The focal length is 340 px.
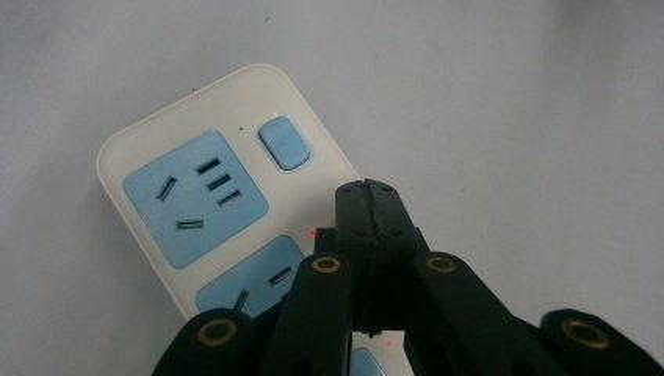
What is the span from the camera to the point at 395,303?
74mm

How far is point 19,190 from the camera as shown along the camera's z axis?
0.129 m

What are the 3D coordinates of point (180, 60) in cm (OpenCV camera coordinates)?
(-6.7, -5.6, 14.9)

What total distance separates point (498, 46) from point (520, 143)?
0.053 metres

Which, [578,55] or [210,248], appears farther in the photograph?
[578,55]

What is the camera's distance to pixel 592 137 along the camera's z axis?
170 mm

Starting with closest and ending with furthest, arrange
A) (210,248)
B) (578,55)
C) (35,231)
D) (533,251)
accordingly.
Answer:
(210,248)
(35,231)
(533,251)
(578,55)

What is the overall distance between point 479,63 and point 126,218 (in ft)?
0.555

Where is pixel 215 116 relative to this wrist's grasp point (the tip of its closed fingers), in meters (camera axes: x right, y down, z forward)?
(-0.049, -0.032, 0.002)

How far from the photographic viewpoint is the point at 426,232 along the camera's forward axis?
0.483 feet

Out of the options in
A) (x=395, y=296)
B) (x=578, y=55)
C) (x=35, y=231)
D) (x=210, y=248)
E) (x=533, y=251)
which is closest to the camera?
(x=395, y=296)

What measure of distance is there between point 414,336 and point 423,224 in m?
0.083

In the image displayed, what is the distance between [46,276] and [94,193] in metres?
0.034

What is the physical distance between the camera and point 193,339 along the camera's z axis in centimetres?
5.3

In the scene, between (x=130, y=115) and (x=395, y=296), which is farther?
(x=130, y=115)

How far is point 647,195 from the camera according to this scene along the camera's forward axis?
16.7 centimetres

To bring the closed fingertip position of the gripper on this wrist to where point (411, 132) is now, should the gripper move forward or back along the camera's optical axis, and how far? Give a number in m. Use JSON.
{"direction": "forward", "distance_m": 0.043}

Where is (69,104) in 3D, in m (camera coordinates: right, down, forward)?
(-0.108, -0.035, 0.138)

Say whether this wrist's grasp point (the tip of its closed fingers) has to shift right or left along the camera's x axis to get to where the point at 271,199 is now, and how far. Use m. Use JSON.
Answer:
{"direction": "left", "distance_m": 0.029}

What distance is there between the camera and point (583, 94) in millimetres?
175

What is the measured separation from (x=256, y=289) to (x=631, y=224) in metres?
0.178

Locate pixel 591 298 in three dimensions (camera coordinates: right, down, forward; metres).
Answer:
(0.116, 0.049, 0.151)

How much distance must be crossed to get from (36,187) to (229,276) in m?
0.090

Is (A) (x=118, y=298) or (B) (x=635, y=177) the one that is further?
(B) (x=635, y=177)

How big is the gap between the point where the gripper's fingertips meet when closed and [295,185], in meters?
0.023

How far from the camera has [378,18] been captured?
168mm

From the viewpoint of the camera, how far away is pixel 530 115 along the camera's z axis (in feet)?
0.550
